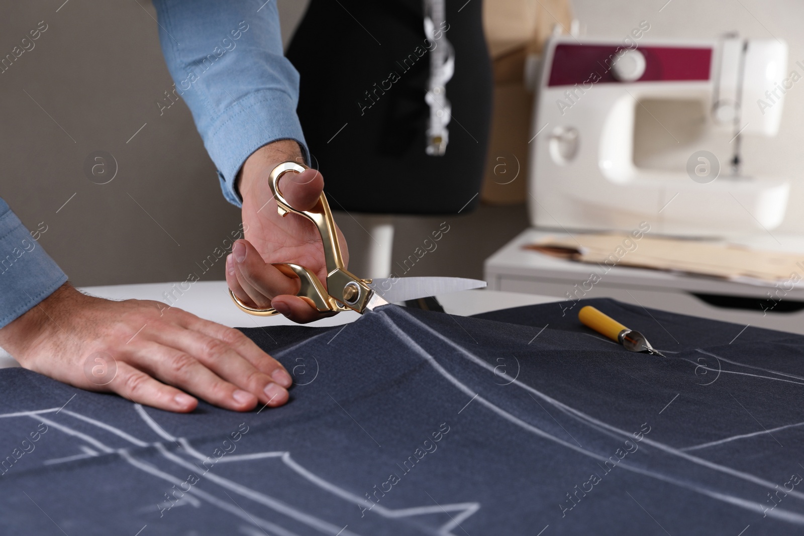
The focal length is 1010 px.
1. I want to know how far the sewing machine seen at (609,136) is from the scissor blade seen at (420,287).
83.4 centimetres.
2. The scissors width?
9.5 centimetres.
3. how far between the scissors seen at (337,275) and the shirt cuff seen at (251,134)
24.7 centimetres.
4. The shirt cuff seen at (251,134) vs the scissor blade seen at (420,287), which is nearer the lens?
The scissor blade.
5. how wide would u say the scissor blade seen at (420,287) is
1.8 centimetres.
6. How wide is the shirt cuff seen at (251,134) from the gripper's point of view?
10.4 centimetres.
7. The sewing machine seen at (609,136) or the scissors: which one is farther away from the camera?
The sewing machine.
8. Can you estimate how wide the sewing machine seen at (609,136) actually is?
39.2 centimetres.
